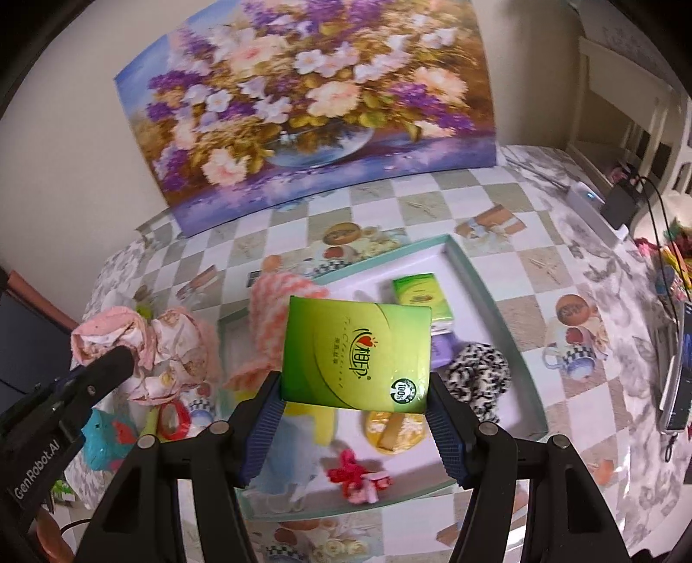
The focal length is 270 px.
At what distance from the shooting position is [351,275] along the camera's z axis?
0.963ft

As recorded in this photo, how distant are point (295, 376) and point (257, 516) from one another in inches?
9.00

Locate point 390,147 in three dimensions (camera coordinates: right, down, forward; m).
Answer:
(0.061, -0.238, 0.347)

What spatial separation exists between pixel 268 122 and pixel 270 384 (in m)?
0.382

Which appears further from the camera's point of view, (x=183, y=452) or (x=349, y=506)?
(x=349, y=506)

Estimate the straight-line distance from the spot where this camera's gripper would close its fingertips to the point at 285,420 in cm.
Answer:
9.4

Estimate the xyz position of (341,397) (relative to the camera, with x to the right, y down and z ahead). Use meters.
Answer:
(-0.004, 0.038, 0.105)

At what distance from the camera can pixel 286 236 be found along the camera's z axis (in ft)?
1.228

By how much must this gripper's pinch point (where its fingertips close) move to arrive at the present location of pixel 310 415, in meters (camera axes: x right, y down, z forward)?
(-0.034, 0.053, 0.071)

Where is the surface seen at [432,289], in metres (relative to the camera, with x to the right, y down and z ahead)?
(0.079, -0.015, 0.250)

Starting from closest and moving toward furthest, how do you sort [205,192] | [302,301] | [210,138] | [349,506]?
[302,301], [349,506], [210,138], [205,192]

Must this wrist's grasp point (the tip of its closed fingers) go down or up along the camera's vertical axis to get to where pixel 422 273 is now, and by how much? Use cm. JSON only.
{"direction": "up", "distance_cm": 6.9}

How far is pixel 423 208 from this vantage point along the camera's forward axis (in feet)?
1.109

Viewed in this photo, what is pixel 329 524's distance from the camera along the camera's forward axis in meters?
0.192

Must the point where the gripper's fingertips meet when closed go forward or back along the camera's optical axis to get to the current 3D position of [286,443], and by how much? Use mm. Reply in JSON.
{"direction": "forward", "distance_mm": 61}

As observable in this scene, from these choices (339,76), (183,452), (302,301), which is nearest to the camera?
(183,452)

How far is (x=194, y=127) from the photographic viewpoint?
0.301m

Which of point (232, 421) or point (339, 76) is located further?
point (339, 76)

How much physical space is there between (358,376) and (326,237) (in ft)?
0.911

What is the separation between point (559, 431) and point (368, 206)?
0.370 m

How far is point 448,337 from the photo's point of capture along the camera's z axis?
23.6 cm

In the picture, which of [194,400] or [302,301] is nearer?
[302,301]

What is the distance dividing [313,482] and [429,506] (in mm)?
112

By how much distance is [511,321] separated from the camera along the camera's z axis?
24.5cm

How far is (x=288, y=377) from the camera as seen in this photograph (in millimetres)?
108

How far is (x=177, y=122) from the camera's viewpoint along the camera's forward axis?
288 millimetres

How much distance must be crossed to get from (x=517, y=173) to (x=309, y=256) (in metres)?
0.362
